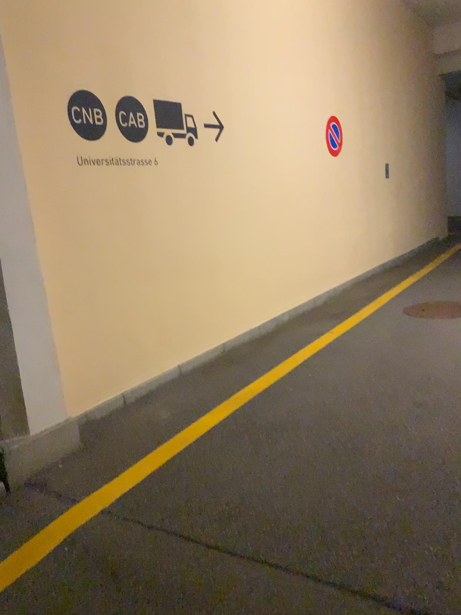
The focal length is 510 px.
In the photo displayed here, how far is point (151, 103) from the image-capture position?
12.9 ft

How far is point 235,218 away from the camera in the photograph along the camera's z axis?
16.0 ft

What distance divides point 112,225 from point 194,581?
8.10 ft

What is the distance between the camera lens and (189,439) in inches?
122

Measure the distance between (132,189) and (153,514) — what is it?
7.70ft

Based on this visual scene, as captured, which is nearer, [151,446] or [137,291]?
[151,446]

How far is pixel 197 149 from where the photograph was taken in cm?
441

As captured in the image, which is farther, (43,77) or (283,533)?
(43,77)

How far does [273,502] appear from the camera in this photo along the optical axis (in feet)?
7.82

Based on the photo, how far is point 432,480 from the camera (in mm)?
2434

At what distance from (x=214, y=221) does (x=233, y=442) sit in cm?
226

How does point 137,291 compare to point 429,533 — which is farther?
point 137,291

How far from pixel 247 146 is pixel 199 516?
3645 mm

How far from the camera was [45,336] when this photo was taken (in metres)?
2.95

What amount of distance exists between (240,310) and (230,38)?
2.56 meters

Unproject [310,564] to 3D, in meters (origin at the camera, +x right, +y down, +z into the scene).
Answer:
(0.31, 1.02, 1.98)

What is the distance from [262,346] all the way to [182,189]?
1612 mm

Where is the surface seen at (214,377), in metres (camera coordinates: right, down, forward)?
(-0.13, 0.62, 4.13)

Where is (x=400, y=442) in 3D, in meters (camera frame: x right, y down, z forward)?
(0.94, 0.78, 2.81)

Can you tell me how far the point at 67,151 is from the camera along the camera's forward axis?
334 centimetres

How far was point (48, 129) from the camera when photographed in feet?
10.5

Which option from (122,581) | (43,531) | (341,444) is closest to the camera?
(122,581)

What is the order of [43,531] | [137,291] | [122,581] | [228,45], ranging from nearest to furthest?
[122,581]
[43,531]
[137,291]
[228,45]
